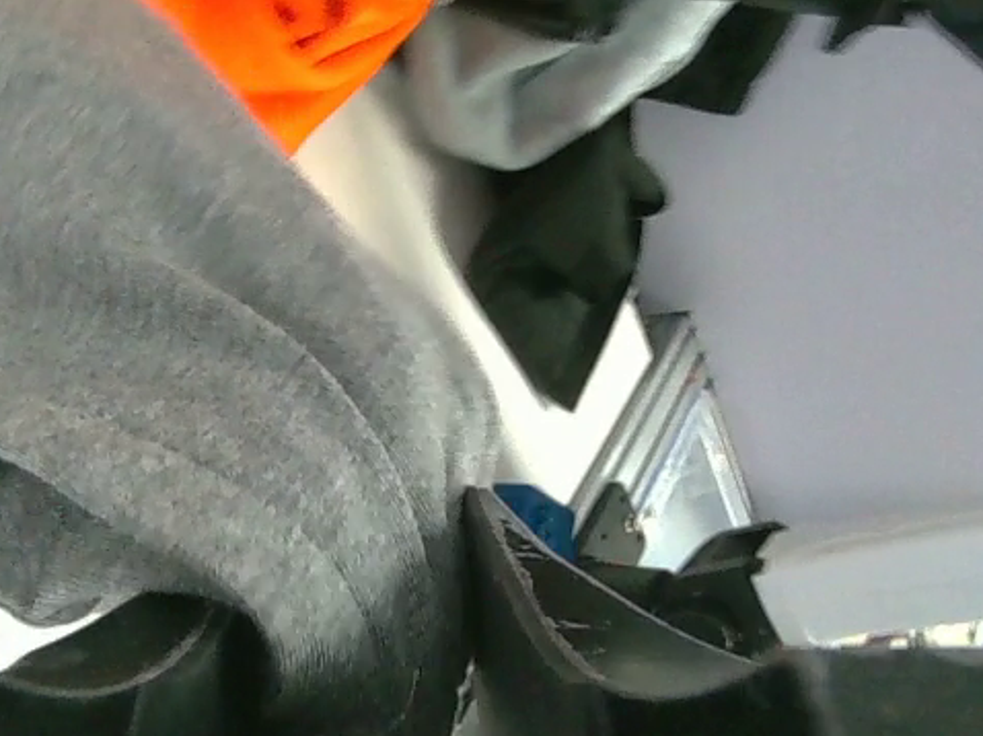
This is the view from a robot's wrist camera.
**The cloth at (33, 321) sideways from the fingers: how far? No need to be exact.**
Something like 5 cm left.

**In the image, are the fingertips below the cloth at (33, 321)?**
Yes.

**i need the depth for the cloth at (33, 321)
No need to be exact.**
Approximately 12 cm.

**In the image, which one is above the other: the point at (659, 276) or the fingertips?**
In the image, the point at (659, 276) is above the fingertips.

